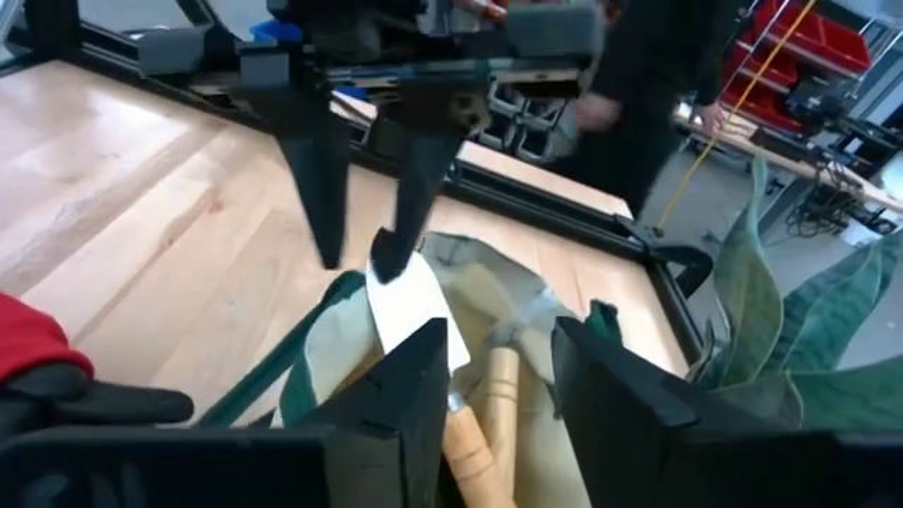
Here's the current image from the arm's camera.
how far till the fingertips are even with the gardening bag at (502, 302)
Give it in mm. 111 millimetres
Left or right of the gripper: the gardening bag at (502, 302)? Right
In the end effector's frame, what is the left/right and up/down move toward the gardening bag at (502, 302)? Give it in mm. Right 15 millimetres; down 46 millimetres
